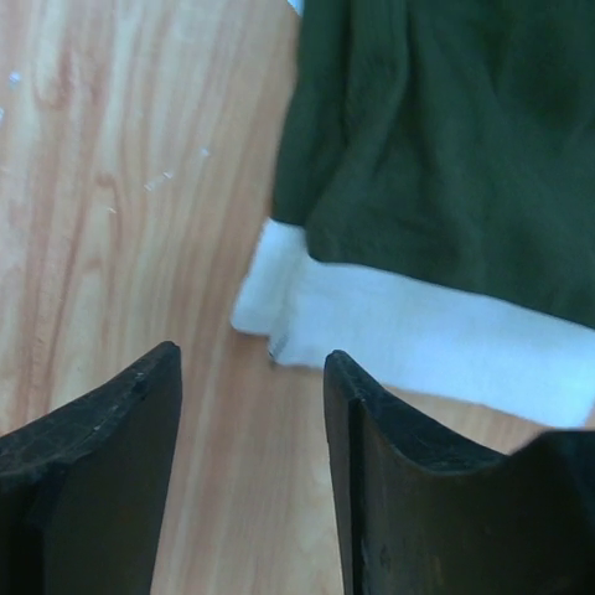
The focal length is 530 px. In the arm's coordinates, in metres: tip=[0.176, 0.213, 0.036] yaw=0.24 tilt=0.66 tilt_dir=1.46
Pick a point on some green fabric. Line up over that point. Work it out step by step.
Green fabric: at (498, 120)
Where the gripper would land: (235, 331)
Error right in the picture ≈ 0.084 m
Error up in the picture ≈ 0.065 m
Picture right, in the arm's axes = (cos(yaw), sin(yaw)) = (cos(0.24), sin(0.24)) = (0.971, 0.238)
Picture up, in the arm's axes = (-sin(yaw), cos(yaw)) = (-0.238, 0.971)
Move = error right · picture right + error up · picture up = 0.084 · (0.971, 0.238) + 0.065 · (-0.238, 0.971) = (0.066, 0.083) m
Target = tip + move = (0.176, 0.213) + (0.066, 0.083) = (0.242, 0.296) m
Distance to move = √(0.066² + 0.083²) = 0.106 m
Lined up already (within 0.02 m)? 0.106 ≥ 0.02, so no
